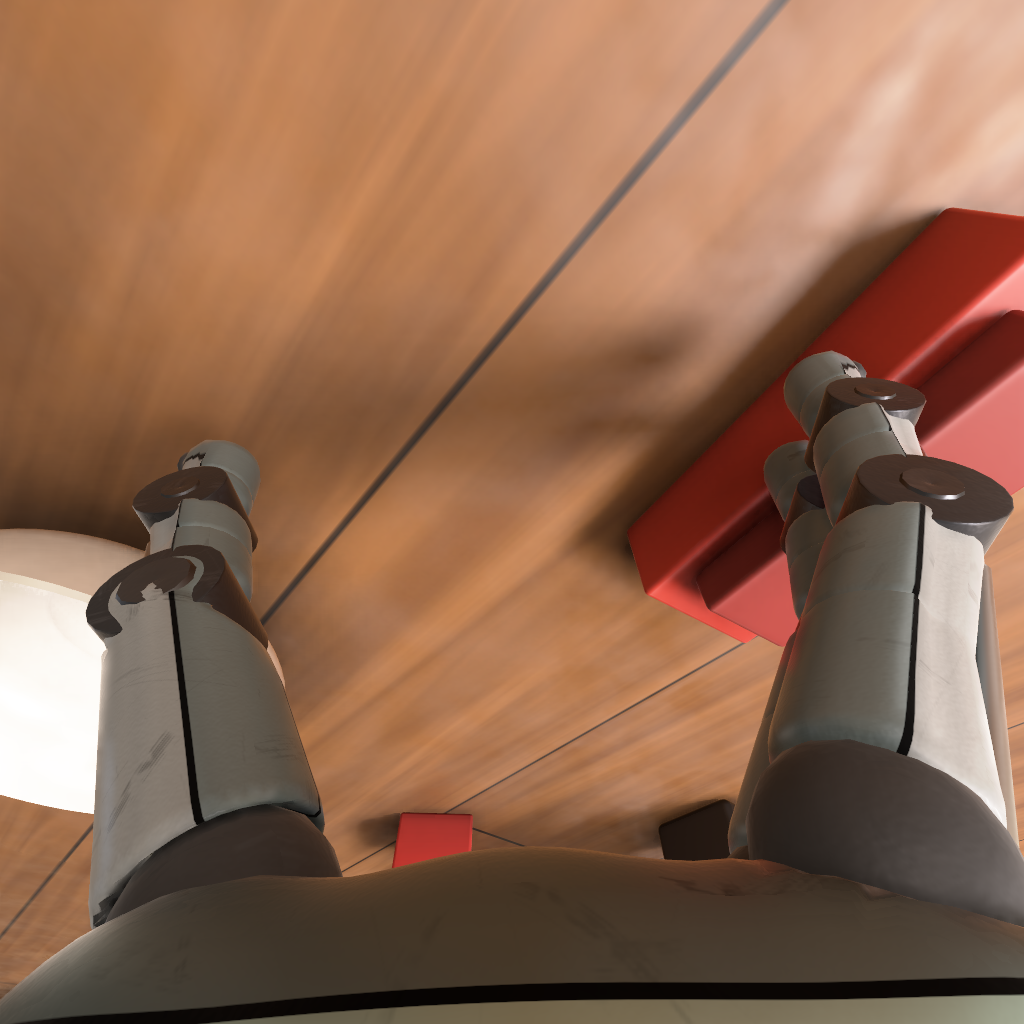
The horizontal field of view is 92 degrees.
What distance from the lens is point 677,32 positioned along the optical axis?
11.0cm

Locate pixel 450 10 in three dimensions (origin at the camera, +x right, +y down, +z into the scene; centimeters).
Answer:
(-1.3, -11.0, 10.8)

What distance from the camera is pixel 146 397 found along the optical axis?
0.526ft

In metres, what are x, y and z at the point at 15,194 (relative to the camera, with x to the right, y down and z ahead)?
(-0.129, -0.082, 0.127)

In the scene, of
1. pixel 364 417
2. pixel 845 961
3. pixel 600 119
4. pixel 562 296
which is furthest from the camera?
pixel 364 417

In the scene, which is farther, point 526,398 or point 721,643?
point 721,643

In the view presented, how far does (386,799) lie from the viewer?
330 mm

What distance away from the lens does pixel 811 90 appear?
116 mm

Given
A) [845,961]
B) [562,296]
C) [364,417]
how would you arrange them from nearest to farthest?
[845,961] < [562,296] < [364,417]

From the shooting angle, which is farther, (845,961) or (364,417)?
(364,417)

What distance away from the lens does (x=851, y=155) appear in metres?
0.123

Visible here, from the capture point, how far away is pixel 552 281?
140mm

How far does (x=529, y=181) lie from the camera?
12.6cm

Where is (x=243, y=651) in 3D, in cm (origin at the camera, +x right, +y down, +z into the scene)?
(-3.8, 2.0, 7.0)

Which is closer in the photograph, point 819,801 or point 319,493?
point 819,801

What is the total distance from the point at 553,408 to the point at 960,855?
0.468 ft

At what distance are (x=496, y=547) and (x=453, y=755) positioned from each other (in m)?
0.167

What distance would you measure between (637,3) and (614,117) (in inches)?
0.77

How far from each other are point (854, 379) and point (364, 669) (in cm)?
23.0

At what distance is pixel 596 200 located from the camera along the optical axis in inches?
5.06

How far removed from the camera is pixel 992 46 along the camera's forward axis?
111 mm

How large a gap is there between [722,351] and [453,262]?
0.085 metres

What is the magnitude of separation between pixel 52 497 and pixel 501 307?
0.182m
